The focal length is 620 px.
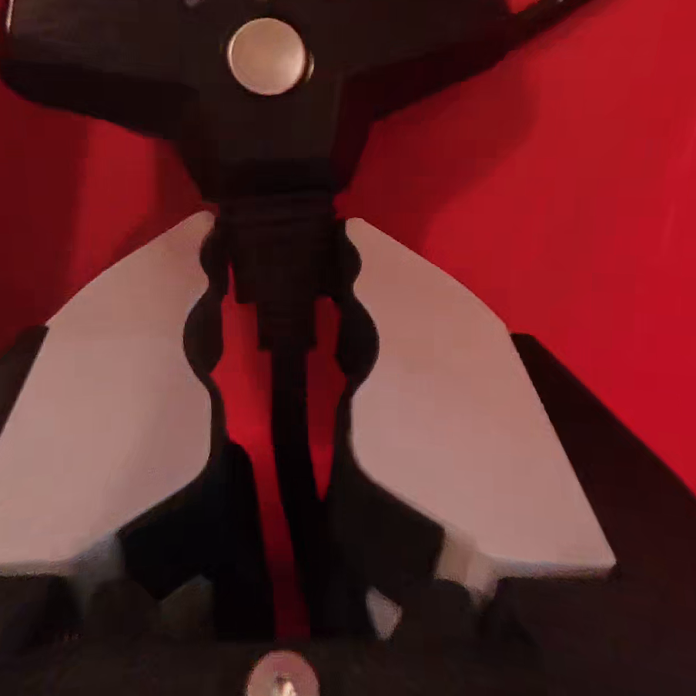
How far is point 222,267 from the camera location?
123 millimetres

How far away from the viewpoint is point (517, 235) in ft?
0.507

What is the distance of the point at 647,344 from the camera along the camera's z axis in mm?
155

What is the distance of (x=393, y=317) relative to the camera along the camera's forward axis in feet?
0.323

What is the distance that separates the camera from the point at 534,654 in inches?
2.46

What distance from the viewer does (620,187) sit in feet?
0.494

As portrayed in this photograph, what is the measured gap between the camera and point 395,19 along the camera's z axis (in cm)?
10.3

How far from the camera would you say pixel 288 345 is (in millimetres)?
125
